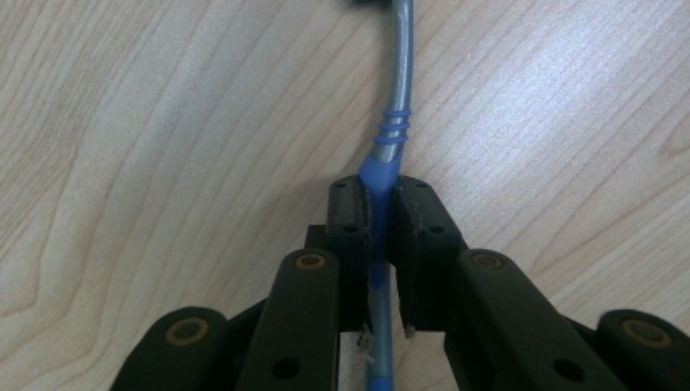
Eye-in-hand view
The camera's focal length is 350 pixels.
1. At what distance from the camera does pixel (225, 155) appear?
106 mm.
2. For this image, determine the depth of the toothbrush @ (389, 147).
90 mm.
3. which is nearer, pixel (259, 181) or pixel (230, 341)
Pixel (230, 341).
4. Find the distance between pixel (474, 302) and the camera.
63 mm.
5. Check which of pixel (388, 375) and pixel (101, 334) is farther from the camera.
Pixel (101, 334).
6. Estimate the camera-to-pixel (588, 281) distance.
111 mm.
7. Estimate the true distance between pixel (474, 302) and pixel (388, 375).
48 mm.
